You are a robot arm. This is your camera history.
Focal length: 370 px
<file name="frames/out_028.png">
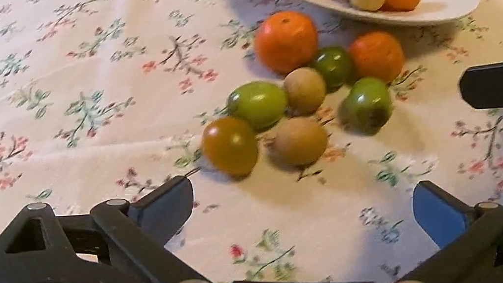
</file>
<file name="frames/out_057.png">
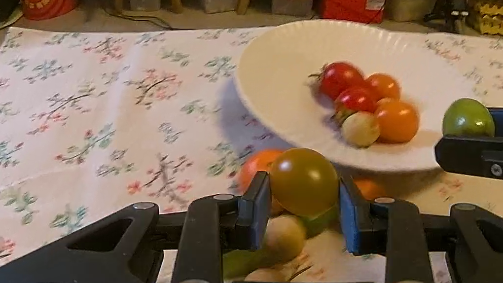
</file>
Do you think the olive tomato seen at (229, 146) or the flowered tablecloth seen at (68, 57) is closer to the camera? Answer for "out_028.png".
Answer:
The olive tomato.
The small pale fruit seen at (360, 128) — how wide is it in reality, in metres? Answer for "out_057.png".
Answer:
0.027 metres.
